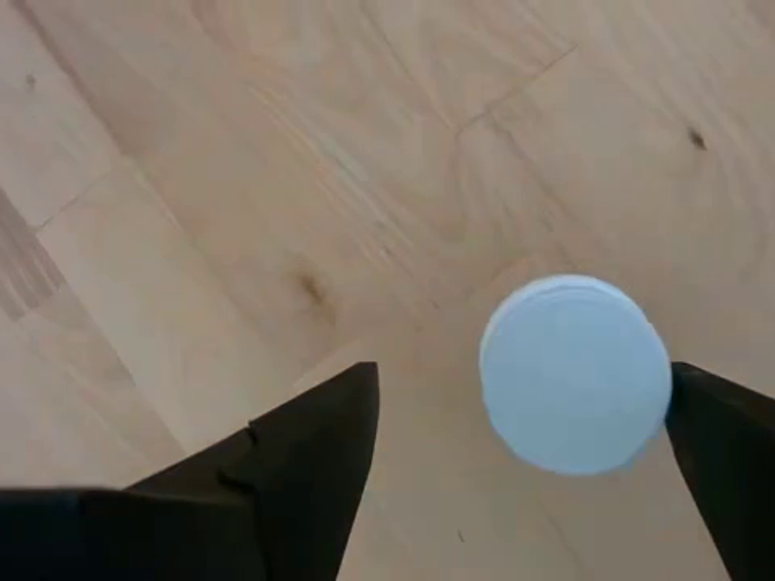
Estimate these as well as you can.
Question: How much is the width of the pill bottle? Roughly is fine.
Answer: Measured across, the pill bottle comes to 4 centimetres.

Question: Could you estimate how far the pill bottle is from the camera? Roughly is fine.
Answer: Looking through the camera, the pill bottle is about 10 centimetres away.

